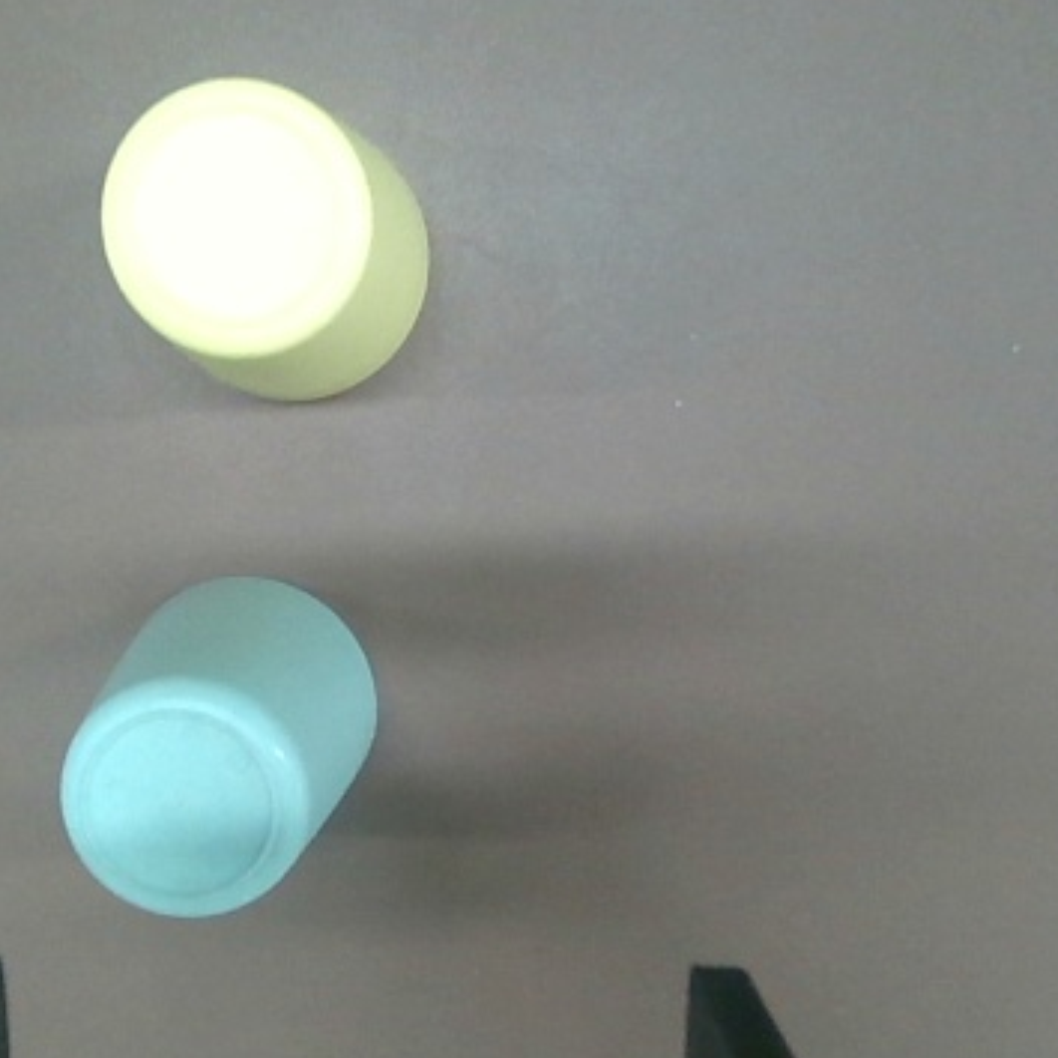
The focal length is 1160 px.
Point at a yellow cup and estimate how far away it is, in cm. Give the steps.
Location: (264, 237)
Edges: (182, 348), (345, 130)
Span in pixels = √((345 − 182)² + (348 − 130)²) = 272 px
Physical span ≈ 5.6 cm
Depth = focal length × physical span / span in pixels = 1160 × 5.6 / 272 = 23.9 cm
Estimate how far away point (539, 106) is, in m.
0.309
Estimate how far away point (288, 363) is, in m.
0.258
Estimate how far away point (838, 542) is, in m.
0.325
